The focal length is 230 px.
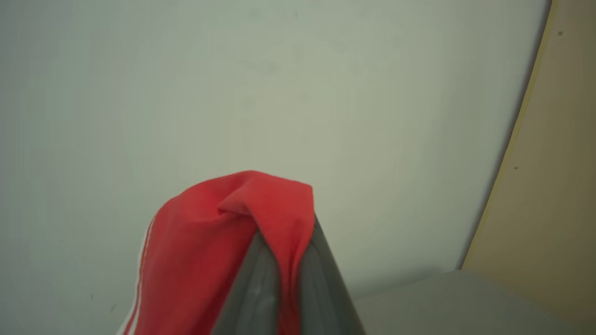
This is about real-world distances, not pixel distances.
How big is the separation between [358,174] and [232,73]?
334 millimetres

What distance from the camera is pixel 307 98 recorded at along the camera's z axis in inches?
16.60

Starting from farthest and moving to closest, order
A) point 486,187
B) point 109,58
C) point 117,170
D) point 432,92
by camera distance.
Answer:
point 486,187 > point 432,92 > point 117,170 > point 109,58

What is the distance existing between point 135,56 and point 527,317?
0.981 metres

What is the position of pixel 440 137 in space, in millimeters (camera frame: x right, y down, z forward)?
(369, -125, 579)

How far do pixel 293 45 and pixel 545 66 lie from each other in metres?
0.735

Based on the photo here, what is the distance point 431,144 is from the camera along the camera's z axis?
22.65 inches

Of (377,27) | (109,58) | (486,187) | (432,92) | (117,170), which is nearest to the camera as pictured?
(109,58)

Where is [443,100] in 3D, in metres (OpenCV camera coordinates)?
(0.354, -0.207, 0.539)

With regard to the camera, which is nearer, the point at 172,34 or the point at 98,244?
the point at 172,34

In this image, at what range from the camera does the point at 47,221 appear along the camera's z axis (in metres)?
0.335

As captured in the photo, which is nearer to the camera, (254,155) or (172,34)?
(172,34)

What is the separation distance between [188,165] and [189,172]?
0.50 inches

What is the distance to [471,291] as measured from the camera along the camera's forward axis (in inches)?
23.74

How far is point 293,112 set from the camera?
423 millimetres

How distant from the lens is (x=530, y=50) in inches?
23.59

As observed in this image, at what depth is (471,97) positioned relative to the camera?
1.871ft

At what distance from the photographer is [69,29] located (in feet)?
0.898

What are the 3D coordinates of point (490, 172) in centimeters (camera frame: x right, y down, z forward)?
(63.3, -4.2, 72.2)

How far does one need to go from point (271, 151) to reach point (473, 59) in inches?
21.44

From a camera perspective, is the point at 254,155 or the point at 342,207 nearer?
the point at 254,155

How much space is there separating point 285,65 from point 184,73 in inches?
6.43

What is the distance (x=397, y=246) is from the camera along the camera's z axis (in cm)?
66.2
